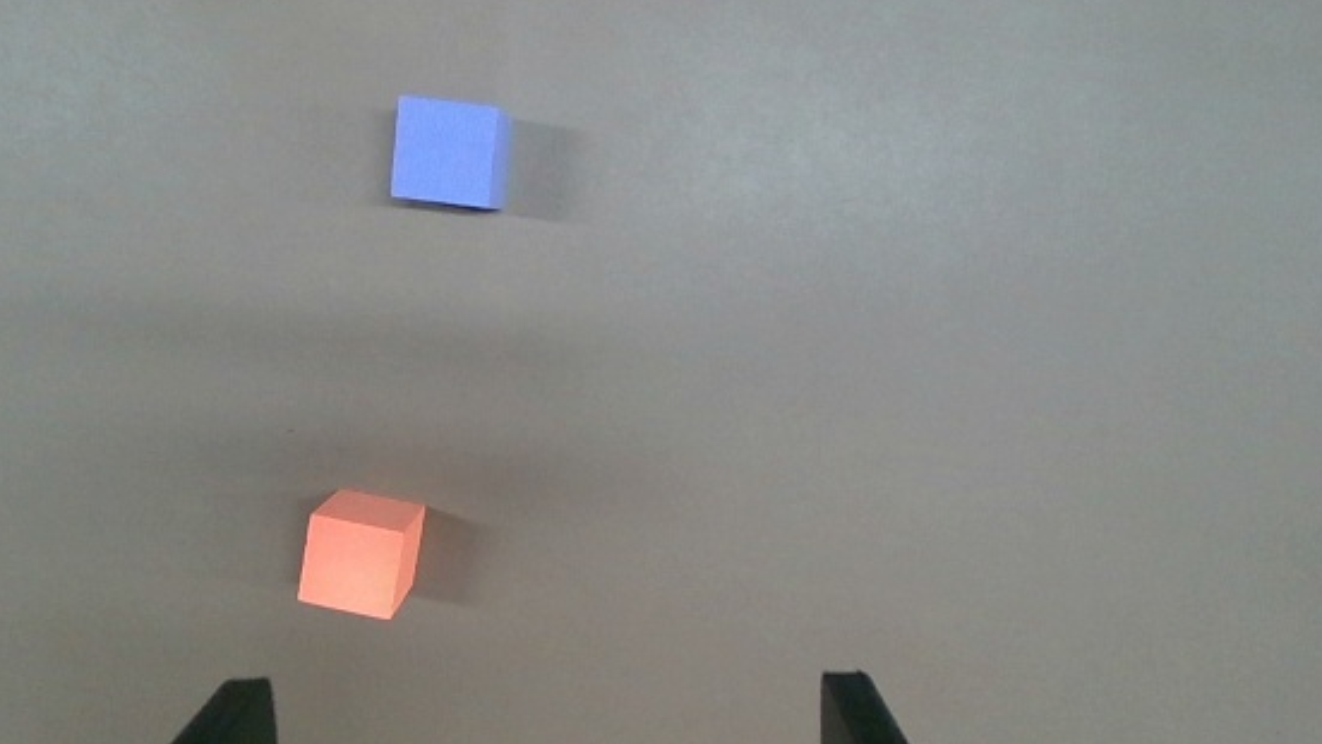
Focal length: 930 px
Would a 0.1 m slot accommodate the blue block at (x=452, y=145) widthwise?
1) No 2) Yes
2) Yes
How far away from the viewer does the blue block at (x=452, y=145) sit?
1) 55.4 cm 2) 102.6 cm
1) 55.4 cm
